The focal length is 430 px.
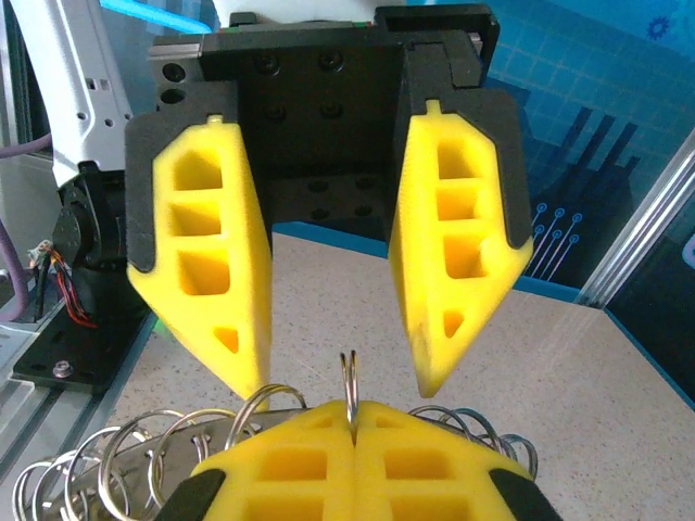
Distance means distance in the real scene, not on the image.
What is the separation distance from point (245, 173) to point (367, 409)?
0.196 ft

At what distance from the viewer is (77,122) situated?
0.307 meters

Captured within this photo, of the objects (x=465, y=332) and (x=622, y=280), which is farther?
(x=622, y=280)

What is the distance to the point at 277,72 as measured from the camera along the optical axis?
4.34 inches

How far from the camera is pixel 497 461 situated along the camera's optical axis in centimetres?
6.4

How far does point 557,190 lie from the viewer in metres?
0.731

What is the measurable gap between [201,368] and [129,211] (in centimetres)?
33.0

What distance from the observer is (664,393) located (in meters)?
0.597

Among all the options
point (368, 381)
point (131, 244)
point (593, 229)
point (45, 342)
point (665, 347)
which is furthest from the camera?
point (593, 229)

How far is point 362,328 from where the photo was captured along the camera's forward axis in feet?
1.691

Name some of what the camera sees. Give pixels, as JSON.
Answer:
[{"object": "keyring", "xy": [175, 454]}, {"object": "small split ring", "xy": [350, 380]}]

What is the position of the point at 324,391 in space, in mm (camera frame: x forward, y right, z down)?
(414, -24, 123)

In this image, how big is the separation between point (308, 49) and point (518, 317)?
0.629m

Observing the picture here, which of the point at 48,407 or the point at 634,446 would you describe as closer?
the point at 48,407

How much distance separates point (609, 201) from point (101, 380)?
804mm

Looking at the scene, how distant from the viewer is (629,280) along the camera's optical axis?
0.788 m

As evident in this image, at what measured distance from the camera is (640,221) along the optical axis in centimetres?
74.8

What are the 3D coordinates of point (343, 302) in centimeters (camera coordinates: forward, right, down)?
(55.0, -0.7, 4.8)
